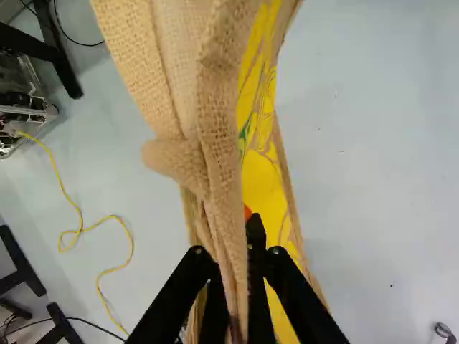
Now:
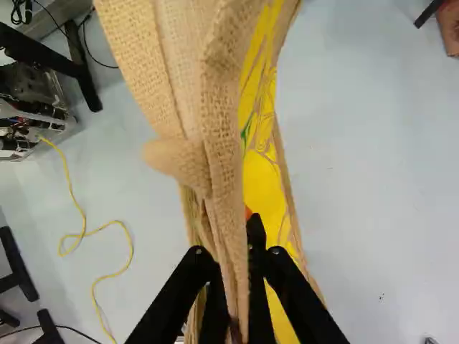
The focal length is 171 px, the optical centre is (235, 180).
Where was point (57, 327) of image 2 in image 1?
[68, 319]
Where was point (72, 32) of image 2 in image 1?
[41, 10]
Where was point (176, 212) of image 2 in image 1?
[174, 205]
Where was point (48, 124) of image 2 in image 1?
[26, 116]
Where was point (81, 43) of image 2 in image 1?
[53, 21]
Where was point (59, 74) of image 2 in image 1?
[33, 59]
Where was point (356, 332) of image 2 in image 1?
[363, 317]
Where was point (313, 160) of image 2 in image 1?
[320, 143]
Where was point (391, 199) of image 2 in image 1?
[407, 183]
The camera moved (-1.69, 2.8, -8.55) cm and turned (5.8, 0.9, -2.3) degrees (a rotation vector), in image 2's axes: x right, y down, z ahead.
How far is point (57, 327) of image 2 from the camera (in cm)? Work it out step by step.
Match in image 1: (68, 319)
Lens distortion: too large to triangulate
Depth ≈ 119.1 cm
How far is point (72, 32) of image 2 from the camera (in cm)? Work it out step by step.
Match in image 1: (41, 10)
Lens distortion: too large to triangulate
Depth ≈ 95.2 cm
